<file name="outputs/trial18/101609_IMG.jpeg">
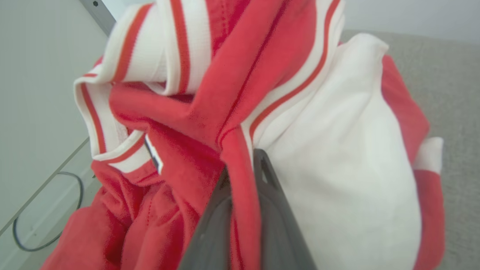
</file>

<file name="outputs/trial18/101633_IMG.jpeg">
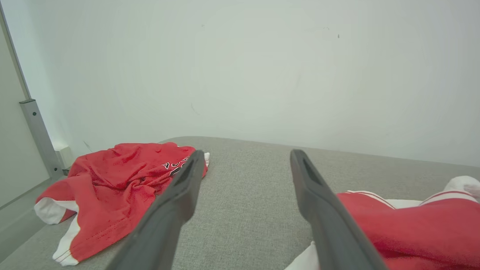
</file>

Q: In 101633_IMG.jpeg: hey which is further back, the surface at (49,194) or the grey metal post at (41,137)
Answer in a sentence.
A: For the surface at (49,194) versus the grey metal post at (41,137), the deeper object is the grey metal post at (41,137).
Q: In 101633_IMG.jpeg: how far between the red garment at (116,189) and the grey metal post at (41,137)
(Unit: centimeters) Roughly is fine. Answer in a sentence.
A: The segment joining the red garment at (116,189) and the grey metal post at (41,137) has a length of 67 cm.
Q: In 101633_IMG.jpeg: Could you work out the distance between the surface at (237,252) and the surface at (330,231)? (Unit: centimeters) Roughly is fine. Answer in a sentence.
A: distance from the surface at (237,252) to the surface at (330,231) is roughly 20 cm
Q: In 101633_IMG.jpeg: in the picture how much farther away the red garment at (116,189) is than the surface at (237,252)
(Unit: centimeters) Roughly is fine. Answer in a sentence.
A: How much farther the red garment at (116,189) is than the surface at (237,252) from the camera: 9 cm.
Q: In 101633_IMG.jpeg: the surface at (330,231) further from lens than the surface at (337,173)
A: No
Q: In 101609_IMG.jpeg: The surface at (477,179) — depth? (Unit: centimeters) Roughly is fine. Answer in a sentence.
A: Relative to the camera, the surface at (477,179) sits at a depth of 11 cm.
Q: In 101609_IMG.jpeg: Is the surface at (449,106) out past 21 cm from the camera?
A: No
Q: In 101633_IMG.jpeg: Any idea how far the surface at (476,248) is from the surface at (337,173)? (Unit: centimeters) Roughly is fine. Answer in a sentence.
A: The surface at (337,173) lies at a distance from the surface at (476,248) of about 24 cm.
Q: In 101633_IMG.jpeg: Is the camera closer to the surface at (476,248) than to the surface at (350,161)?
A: Yes
